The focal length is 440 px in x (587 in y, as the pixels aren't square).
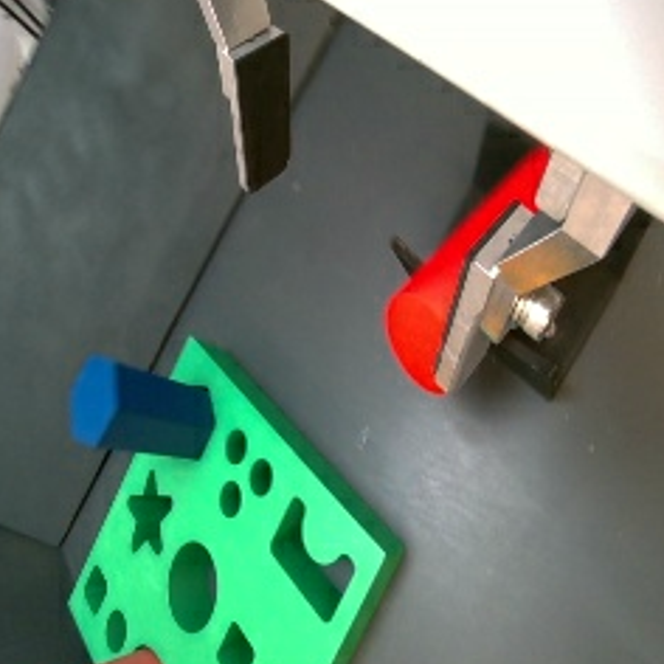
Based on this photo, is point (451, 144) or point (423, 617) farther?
point (451, 144)

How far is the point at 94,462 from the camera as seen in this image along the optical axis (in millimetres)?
485

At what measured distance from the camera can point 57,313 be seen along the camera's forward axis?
44.6 cm

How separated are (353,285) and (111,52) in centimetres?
28.4

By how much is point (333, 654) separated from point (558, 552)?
0.159 meters

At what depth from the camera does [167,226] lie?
17.95 inches

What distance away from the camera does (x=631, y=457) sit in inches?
11.22

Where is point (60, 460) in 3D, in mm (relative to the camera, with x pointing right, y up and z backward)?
(-302, -107, -476)

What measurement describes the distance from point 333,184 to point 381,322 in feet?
0.389

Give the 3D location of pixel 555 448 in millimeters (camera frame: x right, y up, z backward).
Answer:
(154, -61, -305)

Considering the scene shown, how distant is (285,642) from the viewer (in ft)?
1.014

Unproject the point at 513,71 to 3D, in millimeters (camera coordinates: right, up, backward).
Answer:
(28, 30, -69)

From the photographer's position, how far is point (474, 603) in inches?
12.12

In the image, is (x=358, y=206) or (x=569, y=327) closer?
(x=569, y=327)

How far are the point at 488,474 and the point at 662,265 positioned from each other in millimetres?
156

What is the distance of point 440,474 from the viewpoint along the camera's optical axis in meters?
0.334

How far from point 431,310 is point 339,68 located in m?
0.300

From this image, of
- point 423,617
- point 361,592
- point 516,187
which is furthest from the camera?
point 423,617

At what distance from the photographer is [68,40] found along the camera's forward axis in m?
0.403

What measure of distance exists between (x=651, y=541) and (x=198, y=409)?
1.061 feet

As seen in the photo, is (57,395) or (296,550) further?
(57,395)

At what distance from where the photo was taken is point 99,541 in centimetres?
40.6

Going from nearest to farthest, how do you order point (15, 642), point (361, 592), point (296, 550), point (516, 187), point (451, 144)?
1. point (516, 187)
2. point (361, 592)
3. point (296, 550)
4. point (451, 144)
5. point (15, 642)
